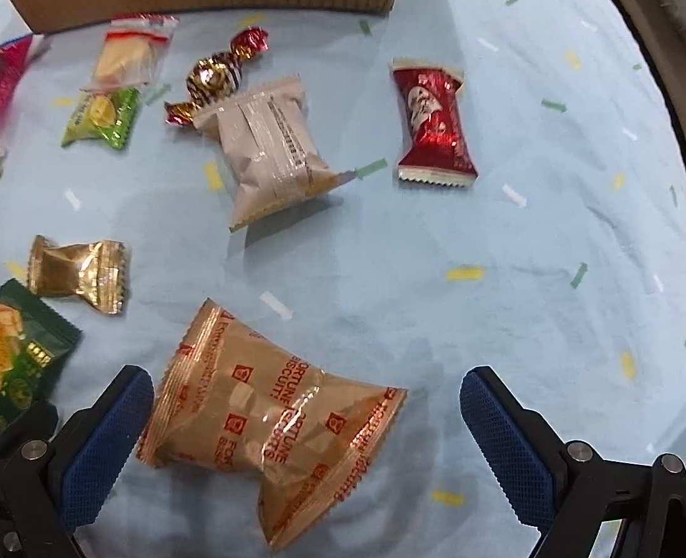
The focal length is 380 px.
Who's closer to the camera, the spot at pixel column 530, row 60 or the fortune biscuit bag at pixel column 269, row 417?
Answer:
Comparing the spot at pixel column 530, row 60 and the fortune biscuit bag at pixel column 269, row 417, the smaller distance from the camera belongs to the fortune biscuit bag at pixel column 269, row 417.
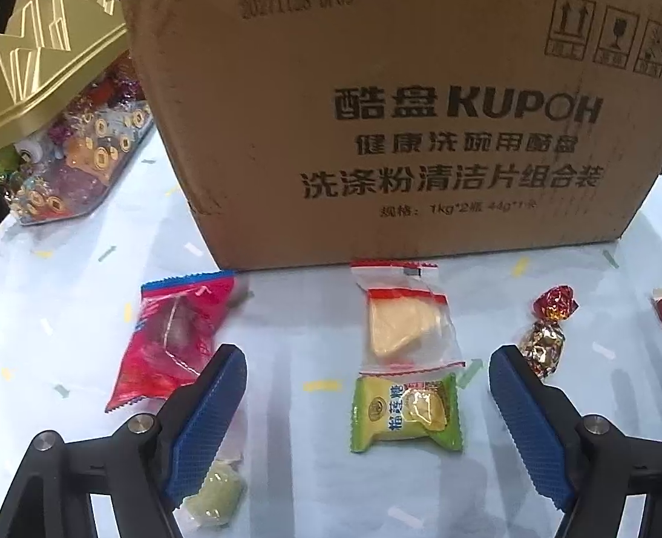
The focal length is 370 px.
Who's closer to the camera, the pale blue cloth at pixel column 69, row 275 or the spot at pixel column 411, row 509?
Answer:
Comparing the pale blue cloth at pixel column 69, row 275 and the spot at pixel column 411, row 509, the smaller distance from the camera belongs to the spot at pixel column 411, row 509.
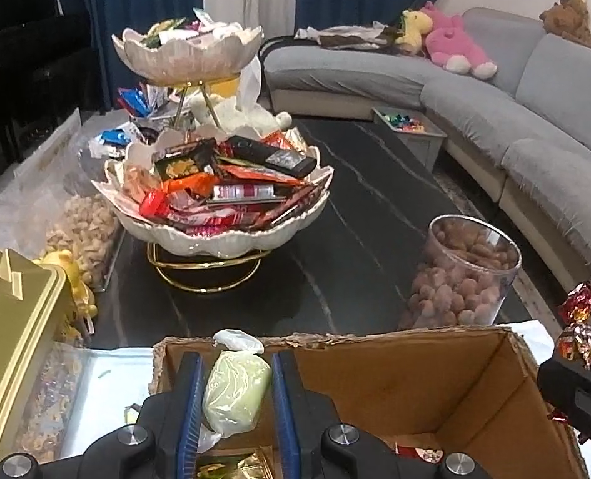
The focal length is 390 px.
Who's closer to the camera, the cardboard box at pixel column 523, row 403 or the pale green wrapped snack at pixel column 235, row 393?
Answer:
Comparing the cardboard box at pixel column 523, row 403 and the pale green wrapped snack at pixel column 235, row 393, the smaller distance from the camera belongs to the pale green wrapped snack.
